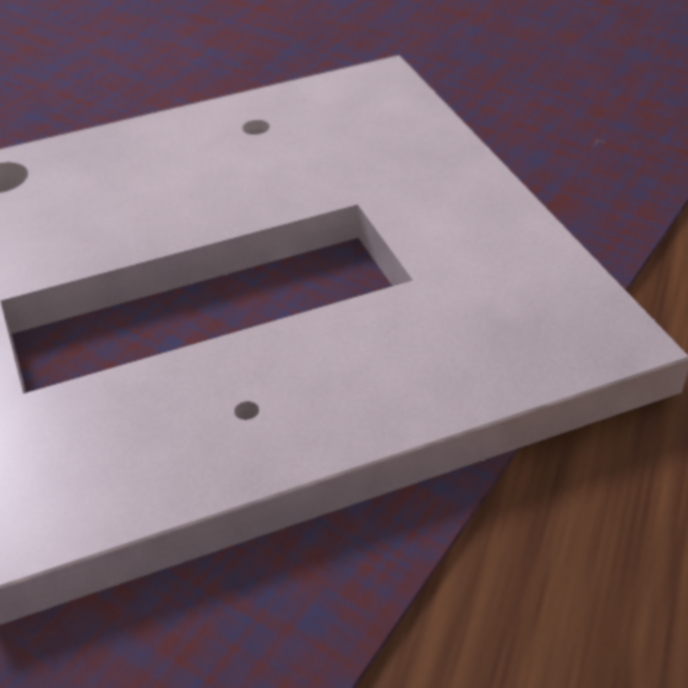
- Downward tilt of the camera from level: 43 deg
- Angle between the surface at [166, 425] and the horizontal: 0 deg
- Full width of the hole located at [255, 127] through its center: 0.8 centimeters
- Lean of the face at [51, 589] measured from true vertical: 0 deg
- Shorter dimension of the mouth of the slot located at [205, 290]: 3.5 centimeters
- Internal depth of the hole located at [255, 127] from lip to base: 0.3 centimeters
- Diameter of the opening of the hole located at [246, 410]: 0.6 centimeters
